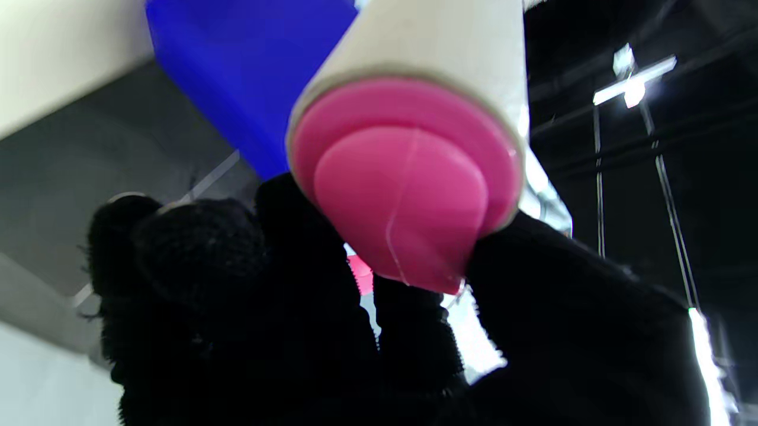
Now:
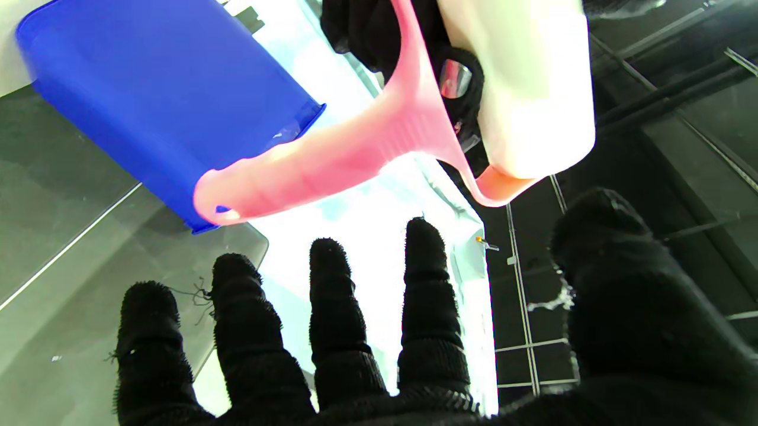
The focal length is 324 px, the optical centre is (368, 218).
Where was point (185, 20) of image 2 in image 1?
out of view
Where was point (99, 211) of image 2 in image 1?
[204, 178]
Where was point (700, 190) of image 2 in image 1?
out of view
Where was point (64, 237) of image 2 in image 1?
[175, 199]
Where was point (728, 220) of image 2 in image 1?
out of view
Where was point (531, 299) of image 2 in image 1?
hidden
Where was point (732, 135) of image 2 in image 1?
out of view
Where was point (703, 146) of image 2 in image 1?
out of view
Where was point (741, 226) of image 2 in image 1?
out of view
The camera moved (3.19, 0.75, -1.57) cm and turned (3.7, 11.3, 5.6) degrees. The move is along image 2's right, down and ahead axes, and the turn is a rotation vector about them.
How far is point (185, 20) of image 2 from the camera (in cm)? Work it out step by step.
Same point in image 1: out of view, so can't triangulate
Depth ≈ 35.6 cm
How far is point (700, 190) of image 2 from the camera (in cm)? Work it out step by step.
Same point in image 1: out of view, so can't triangulate
Depth ≈ 293.0 cm
